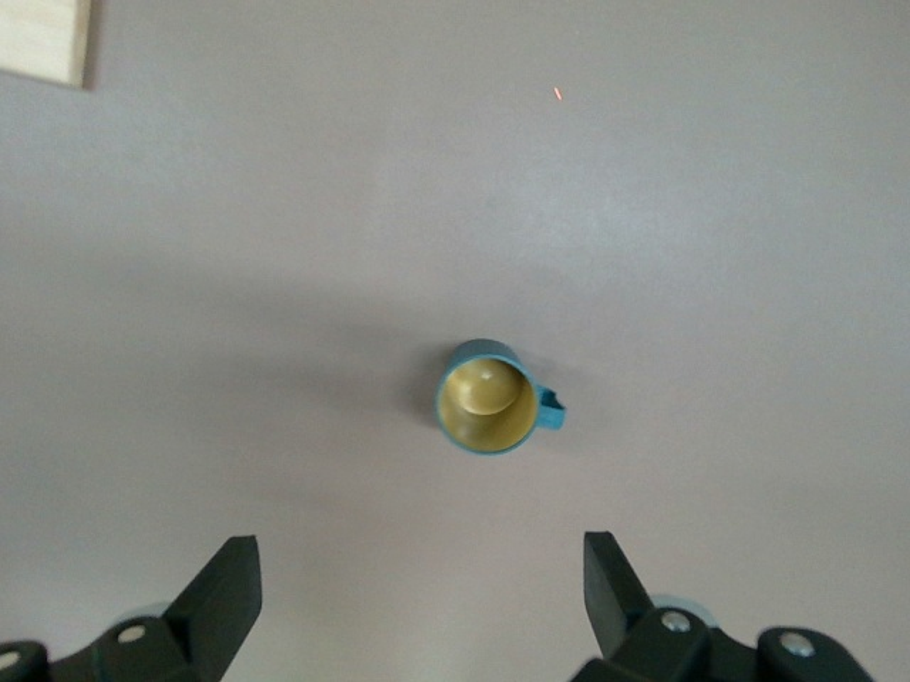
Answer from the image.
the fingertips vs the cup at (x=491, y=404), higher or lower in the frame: lower
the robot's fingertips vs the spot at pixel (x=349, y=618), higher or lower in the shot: higher
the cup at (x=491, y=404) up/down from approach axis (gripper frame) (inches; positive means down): 1.5
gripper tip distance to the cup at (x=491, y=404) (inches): 14.0
